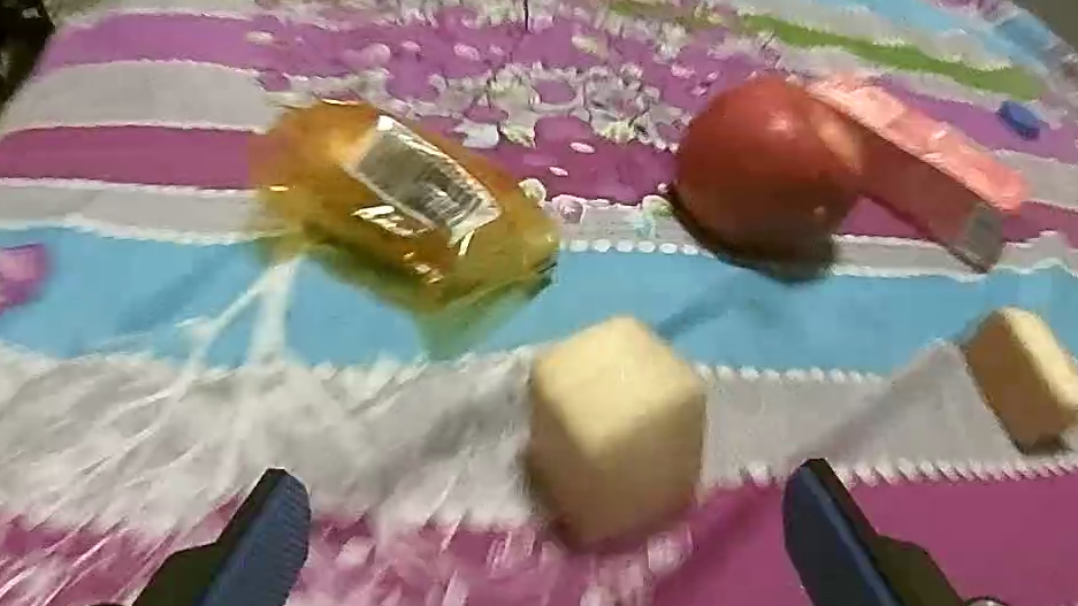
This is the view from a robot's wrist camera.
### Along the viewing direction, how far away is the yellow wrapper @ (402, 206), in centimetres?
~22.4cm

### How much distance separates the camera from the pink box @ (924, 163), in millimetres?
~312mm

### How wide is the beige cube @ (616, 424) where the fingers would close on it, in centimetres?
~4.3cm

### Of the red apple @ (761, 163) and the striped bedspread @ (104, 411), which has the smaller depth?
The striped bedspread

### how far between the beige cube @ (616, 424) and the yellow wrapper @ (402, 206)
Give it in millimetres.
~109mm

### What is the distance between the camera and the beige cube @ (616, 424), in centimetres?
~15.6cm

